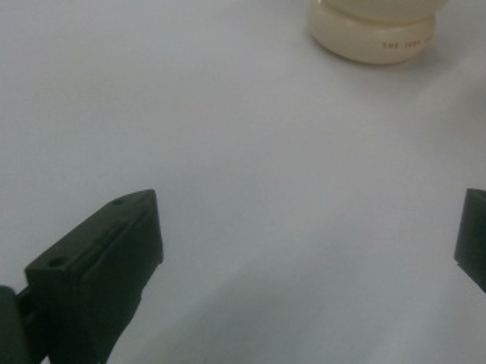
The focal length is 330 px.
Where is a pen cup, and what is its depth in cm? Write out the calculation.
Location: (374, 35)
Edges: (310, 32), (433, 32)
Size in the image = 433 − 310 = 123 px
Real size ≈ 9.2 cm
Distance = focal length × real size ÷ size in the image = 330 × 9.2 ÷ 123 = 24.7 cm
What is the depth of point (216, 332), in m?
0.126
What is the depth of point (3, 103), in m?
0.196
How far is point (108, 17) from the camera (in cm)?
27.2
